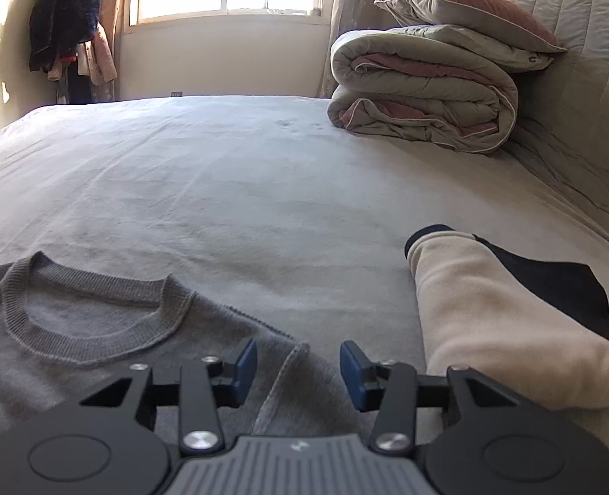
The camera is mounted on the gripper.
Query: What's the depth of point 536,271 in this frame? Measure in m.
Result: Its depth is about 0.247 m.
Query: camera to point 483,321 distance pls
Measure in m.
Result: The depth is 0.181 m.
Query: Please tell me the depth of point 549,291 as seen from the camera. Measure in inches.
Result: Somewhere near 8.7 in.
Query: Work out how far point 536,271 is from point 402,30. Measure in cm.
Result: Approximately 100.7 cm.
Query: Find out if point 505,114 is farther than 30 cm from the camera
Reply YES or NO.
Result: YES
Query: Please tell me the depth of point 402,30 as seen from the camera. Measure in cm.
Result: It's 89.6 cm away.
